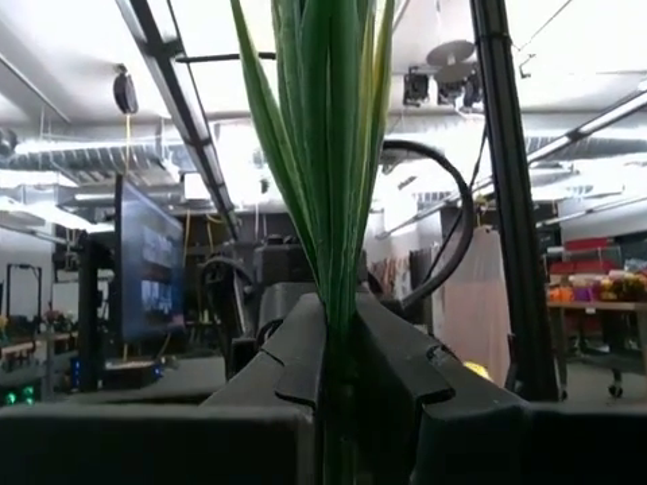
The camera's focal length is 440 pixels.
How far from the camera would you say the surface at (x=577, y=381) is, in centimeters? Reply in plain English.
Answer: The distance from the camera to the surface at (x=577, y=381) comes out to 477 cm.
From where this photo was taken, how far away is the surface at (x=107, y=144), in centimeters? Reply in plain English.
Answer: The estimated depth of the surface at (x=107, y=144) from the camera is 413 cm.
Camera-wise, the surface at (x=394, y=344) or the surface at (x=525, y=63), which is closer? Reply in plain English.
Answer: From the camera's viewpoint, the closer of the surface at (x=394, y=344) and the surface at (x=525, y=63) is the surface at (x=394, y=344).
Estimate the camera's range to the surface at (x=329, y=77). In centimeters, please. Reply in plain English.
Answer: The z-distance from the camera to the surface at (x=329, y=77) is 9 cm.
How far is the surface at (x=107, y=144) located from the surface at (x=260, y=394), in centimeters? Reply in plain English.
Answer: The surface at (x=260, y=394) lies at a distance from the surface at (x=107, y=144) of about 468 cm.
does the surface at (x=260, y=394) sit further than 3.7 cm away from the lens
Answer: Yes
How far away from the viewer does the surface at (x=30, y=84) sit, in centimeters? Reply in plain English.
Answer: As far as I can tell, the surface at (x=30, y=84) is 356 cm from the camera.
